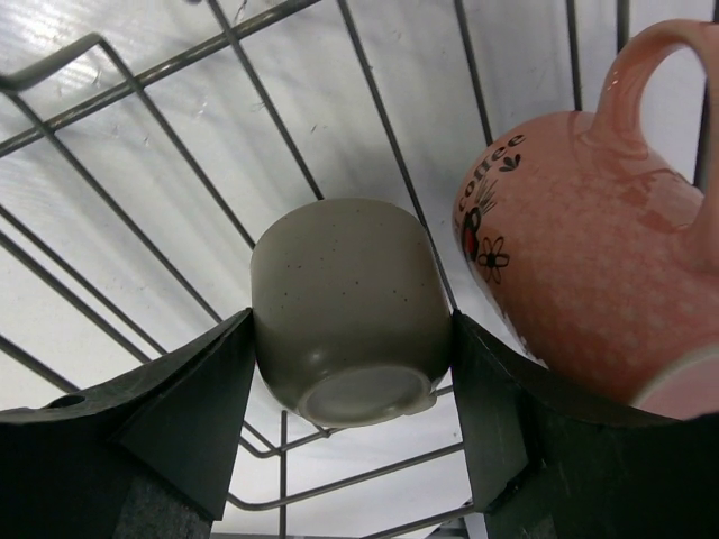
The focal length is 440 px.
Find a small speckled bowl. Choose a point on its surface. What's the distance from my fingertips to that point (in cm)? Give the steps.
Where the fingertips would meet: at (352, 321), depth ≈ 14.9 cm
Small speckled bowl: at (353, 320), depth ≈ 11.6 cm
Ahead = object depth - fingertip depth = 11.6 - 14.9 = -3.3 cm
Right of the fingertips ≈ 0.1 cm
Down from the fingertips ≈ -0.4 cm
Straight-line distance = √(ahead² + right² + down²) = √((-3.3)² + 0.1² + (-0.4)²) = 3.3 cm
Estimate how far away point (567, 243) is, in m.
0.11
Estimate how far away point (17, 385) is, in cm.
22.0
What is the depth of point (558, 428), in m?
0.06
